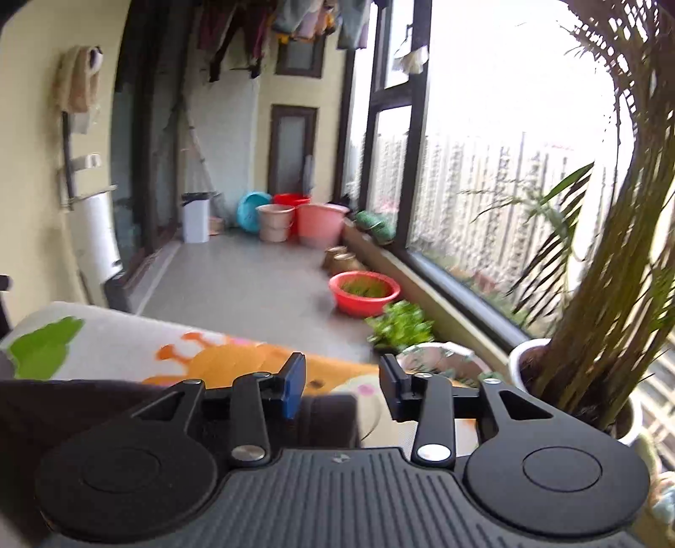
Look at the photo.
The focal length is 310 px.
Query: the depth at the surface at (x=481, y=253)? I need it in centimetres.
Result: Roughly 121.8 centimetres
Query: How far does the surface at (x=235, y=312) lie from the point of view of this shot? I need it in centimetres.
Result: Roughly 133.9 centimetres
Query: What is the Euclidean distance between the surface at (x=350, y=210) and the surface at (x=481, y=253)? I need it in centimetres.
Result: Roughly 134.3 centimetres
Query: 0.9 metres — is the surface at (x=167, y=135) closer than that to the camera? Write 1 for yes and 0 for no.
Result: 0
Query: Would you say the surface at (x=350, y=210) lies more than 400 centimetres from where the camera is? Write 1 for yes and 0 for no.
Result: 0
